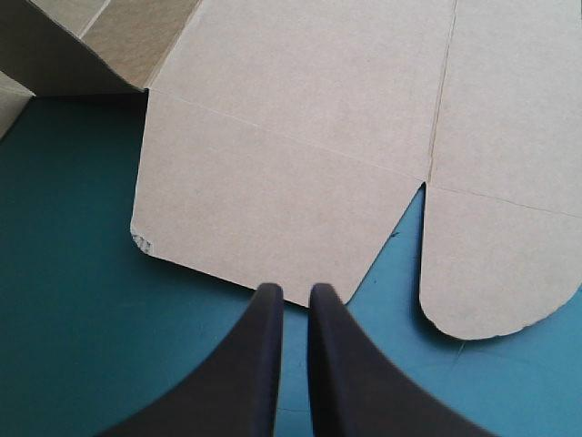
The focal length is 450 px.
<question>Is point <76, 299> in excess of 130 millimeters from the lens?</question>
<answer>Yes</answer>
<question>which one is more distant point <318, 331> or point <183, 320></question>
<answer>Point <183, 320></answer>
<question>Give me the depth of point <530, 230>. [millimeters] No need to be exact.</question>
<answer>260 millimeters</answer>
